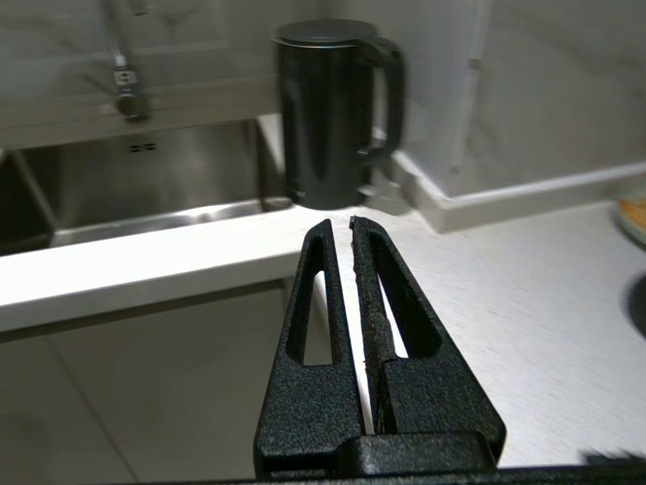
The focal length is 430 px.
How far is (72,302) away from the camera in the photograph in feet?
1.59

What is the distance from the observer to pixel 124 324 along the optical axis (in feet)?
1.74

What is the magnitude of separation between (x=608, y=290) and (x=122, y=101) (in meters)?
0.83

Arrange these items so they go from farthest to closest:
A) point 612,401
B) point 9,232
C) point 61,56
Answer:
point 61,56
point 9,232
point 612,401

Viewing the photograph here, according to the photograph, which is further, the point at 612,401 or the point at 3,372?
the point at 3,372

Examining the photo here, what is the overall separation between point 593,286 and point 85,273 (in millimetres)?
578

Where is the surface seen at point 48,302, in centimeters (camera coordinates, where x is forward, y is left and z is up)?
(47.6, 30.9, -6.8)

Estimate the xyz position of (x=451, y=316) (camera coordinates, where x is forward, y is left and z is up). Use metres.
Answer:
(0.440, -0.129, -0.075)

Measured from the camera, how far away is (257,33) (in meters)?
0.88

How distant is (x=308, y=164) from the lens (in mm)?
571

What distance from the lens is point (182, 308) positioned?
538 millimetres

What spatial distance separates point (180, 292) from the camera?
516 millimetres

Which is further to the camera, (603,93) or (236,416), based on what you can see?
(236,416)

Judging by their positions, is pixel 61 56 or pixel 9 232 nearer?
pixel 9 232

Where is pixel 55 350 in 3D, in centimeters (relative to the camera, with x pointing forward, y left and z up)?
(52.6, 33.3, -13.4)

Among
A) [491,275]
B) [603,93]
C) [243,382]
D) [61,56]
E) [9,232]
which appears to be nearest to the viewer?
[491,275]

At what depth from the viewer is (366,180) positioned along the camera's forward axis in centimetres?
58.9

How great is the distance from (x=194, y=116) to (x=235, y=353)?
506 millimetres

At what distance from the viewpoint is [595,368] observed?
0.39 meters

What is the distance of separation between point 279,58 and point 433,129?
20.8 cm

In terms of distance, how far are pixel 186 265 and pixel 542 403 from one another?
392 mm

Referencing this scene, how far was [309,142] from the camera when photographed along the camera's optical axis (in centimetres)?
55.0

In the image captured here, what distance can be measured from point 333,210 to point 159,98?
1.734 ft
